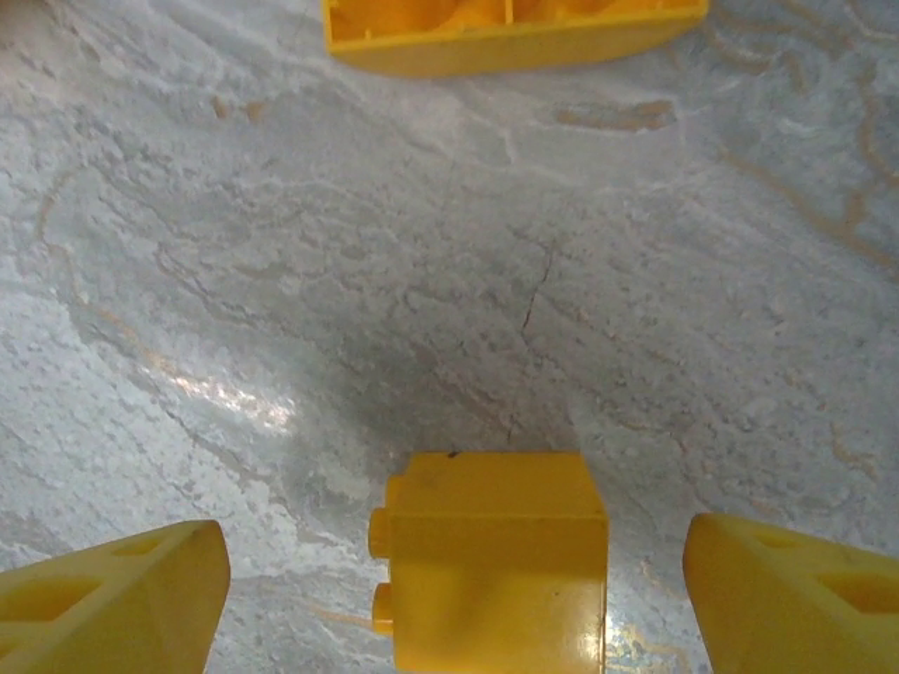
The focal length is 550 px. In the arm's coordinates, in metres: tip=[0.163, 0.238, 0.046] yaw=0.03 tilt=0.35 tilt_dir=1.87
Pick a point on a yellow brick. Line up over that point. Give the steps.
Yellow brick: pixel (492, 560)
Spot straight below the gripper: (458, 539)
Offset right in the image ≈ 0.006 m
Offset up in the image ≈ -0.003 m
Image right, in the arm's axes = (cos(yaw), sin(yaw)) = (cos(0.03), sin(0.03)) = (1.000, 0.030)
Image up, in the arm's axes = (-sin(yaw), cos(yaw)) = (-0.030, 1.000)
Move = offset right × image right + offset up × image up = 0.006 × (1.000, 0.030) + (-0.003) × (-0.030, 1.000) = (0.006, -0.003) m
Goal = tip + move = (0.163, 0.238) + (0.006, -0.003) = (0.169, 0.235) m
Length of the move = √(0.006² + (-0.003)²) = 0.007 m
Already lined up (within 0.02 m)? 0.007 < 0.02, so yes
